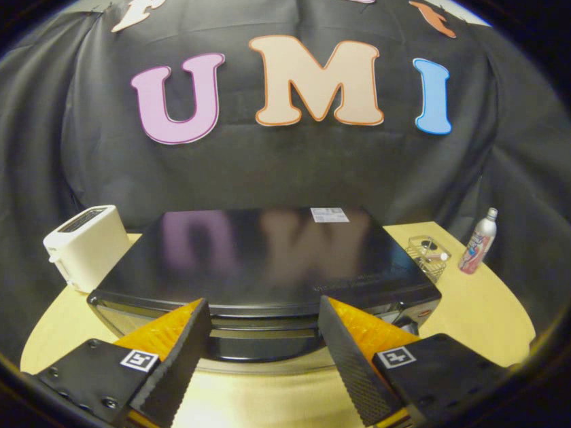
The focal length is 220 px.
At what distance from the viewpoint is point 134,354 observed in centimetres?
5.5

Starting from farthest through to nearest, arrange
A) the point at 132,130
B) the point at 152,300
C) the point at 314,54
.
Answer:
the point at 132,130
the point at 314,54
the point at 152,300

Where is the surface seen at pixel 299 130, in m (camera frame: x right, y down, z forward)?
(0.040, -0.256, 0.560)

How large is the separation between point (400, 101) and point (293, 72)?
325 mm

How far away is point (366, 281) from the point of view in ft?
0.61

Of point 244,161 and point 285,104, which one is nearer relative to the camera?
point 285,104

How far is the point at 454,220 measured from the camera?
0.72 metres

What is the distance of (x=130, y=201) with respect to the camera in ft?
2.13

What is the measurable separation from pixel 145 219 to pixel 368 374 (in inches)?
32.54

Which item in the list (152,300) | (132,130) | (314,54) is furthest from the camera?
(132,130)

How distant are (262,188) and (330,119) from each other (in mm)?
299

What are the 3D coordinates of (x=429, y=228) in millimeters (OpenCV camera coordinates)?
(499, 54, 650)

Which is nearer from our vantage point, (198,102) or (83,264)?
(83,264)

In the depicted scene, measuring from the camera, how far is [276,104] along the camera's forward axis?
519mm

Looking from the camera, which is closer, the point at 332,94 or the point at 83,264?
the point at 83,264

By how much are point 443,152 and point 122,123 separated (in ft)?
3.51

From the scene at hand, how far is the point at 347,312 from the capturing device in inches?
4.69

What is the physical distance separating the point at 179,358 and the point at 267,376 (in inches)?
10.57

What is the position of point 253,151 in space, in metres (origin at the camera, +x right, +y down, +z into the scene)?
(-0.085, -0.199, 0.586)

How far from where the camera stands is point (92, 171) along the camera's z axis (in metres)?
0.58

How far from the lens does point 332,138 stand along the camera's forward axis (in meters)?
0.57

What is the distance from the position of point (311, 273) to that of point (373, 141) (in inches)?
21.14

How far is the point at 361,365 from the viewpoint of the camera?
6.5cm
